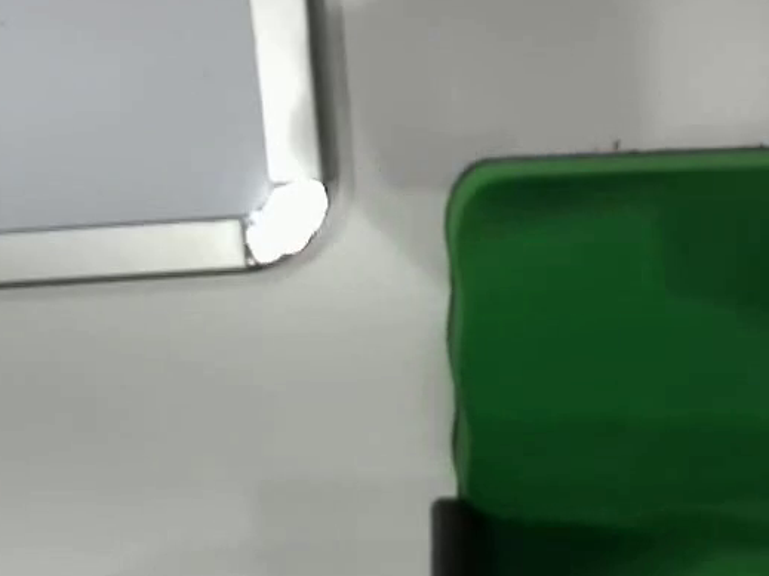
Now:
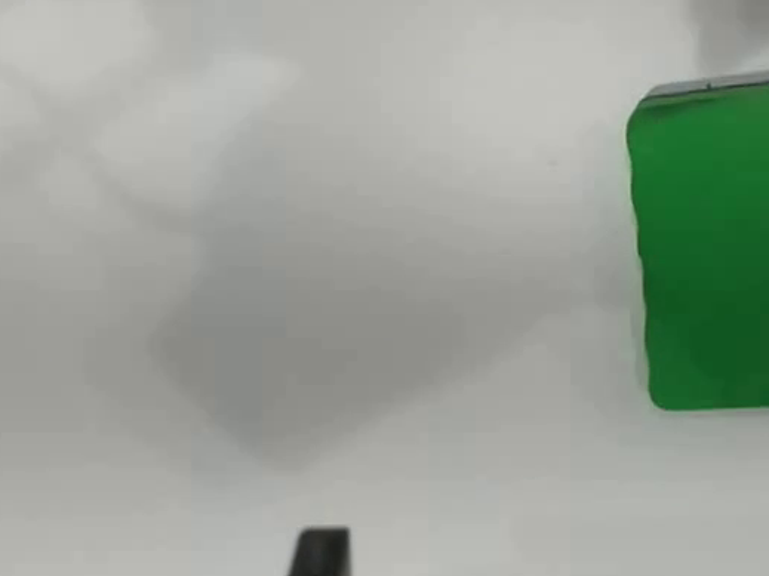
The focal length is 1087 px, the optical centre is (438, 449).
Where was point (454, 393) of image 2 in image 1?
out of view
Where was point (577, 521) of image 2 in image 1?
out of view
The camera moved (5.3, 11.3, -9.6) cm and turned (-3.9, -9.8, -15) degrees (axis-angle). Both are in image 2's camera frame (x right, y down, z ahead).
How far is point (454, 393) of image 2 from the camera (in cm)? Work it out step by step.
Same point in image 1: out of view, so can't triangulate
Depth ≈ 41.0 cm
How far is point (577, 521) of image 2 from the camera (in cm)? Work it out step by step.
Same point in image 1: out of view, so can't triangulate
Depth ≈ 42.1 cm
